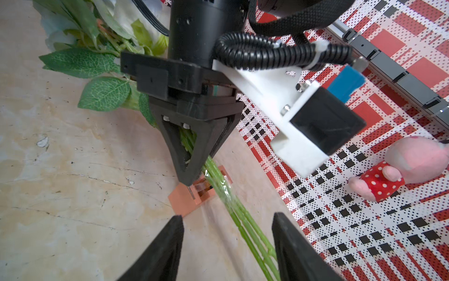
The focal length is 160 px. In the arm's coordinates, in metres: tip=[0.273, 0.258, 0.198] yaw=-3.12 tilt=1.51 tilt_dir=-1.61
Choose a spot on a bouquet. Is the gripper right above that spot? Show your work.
Bouquet: pixel (91, 28)
Where the gripper would land: below the image
Gap right in the image ≈ -0.155 m
Gap up in the image ≈ 0.108 m
Image right, in the arm's axes = (cos(yaw), sin(yaw)) = (cos(-3.12), sin(-3.12)) = (-1.000, -0.022)
Image up, in the arm's axes = (-sin(yaw), cos(yaw)) = (0.022, -1.000)
Move = gap right × image right + gap up × image up = -0.155 × (-1.000, -0.022) + 0.108 × (0.022, -1.000) = (0.157, -0.105) m
Goal = tip + move = (0.273, 0.258) + (0.157, -0.105) = (0.430, 0.153) m
Length of the move = √(0.157² + (-0.105)²) = 0.189 m
Lined up (within 0.02 m)? 0.189 ≥ 0.02, so no
